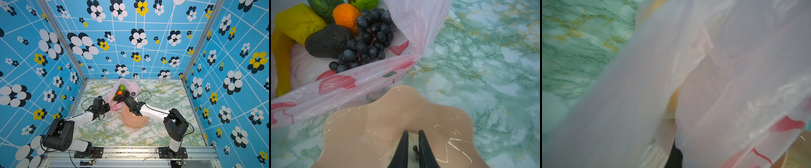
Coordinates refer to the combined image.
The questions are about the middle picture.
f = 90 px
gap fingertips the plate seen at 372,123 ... 0.084 meters.
